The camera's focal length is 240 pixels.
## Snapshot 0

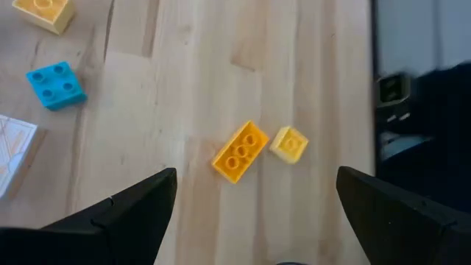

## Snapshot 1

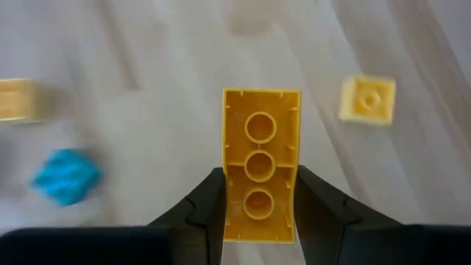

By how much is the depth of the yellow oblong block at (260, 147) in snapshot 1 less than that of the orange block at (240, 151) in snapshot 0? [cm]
15.9

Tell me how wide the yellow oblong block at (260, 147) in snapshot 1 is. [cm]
3.1

